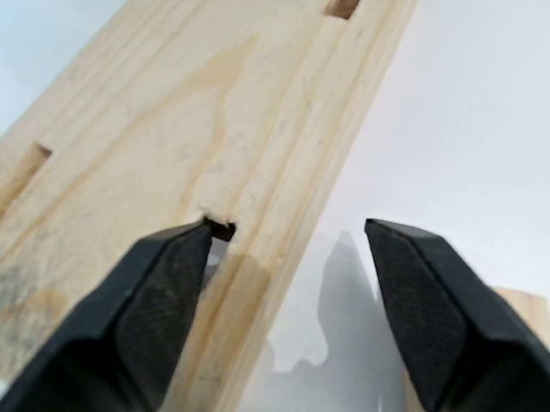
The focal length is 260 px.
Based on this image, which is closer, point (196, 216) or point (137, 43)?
point (196, 216)

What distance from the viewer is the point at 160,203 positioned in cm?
10.5

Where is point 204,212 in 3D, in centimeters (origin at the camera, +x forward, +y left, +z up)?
(10.1, 2.9, 0.2)

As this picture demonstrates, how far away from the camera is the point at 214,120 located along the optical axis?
117mm

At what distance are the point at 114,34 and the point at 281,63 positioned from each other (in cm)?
10.1

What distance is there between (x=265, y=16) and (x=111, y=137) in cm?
10.2

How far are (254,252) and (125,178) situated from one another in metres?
0.065

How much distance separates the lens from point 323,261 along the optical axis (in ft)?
0.343

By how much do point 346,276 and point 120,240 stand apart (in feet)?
0.292

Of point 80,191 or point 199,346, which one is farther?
point 80,191

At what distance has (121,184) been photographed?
0.110m

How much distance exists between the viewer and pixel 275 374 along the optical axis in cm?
9.0

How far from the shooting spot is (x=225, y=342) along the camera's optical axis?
3.47 inches

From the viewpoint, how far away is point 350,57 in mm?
126

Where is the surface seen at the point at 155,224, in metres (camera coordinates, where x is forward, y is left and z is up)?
(0.101, 0.048, -0.003)

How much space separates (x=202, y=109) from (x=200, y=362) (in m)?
0.103

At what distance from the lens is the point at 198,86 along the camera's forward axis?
0.125 metres

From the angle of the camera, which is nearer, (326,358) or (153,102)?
(326,358)

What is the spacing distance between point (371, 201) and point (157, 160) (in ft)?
0.307

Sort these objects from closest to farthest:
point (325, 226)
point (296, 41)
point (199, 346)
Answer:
point (199, 346), point (325, 226), point (296, 41)

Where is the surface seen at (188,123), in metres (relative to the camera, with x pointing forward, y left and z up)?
(0.117, 0.041, 0.043)

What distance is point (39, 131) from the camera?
12.0 cm

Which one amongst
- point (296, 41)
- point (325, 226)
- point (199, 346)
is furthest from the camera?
point (296, 41)
